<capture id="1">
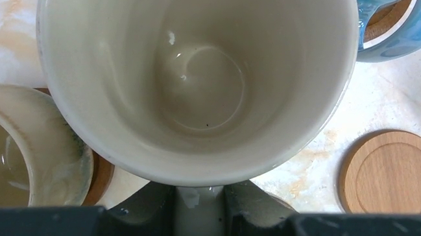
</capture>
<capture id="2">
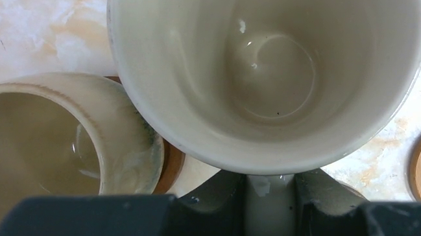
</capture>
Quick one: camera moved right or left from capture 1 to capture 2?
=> left
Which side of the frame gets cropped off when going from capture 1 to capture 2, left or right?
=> right
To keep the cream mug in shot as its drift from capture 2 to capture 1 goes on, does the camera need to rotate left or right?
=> left
